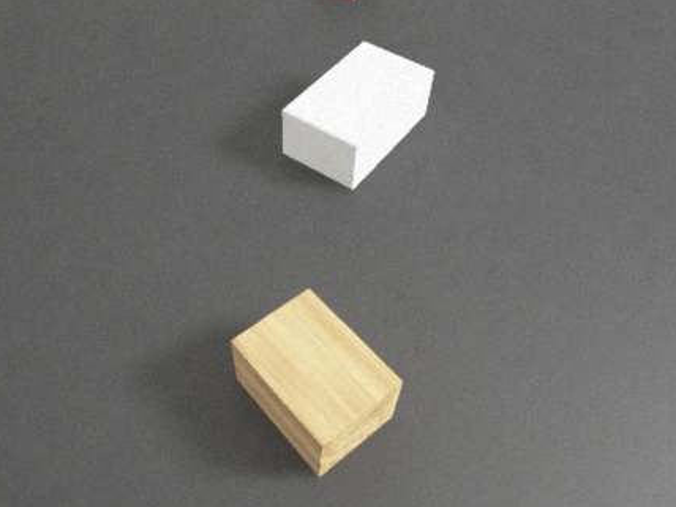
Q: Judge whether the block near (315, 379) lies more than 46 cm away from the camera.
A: no
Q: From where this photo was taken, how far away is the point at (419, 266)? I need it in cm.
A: 25 cm
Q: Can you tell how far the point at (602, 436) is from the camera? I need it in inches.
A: 8 in
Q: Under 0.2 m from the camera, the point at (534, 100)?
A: no
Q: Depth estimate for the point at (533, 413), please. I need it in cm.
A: 22 cm
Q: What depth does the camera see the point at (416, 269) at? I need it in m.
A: 0.25 m
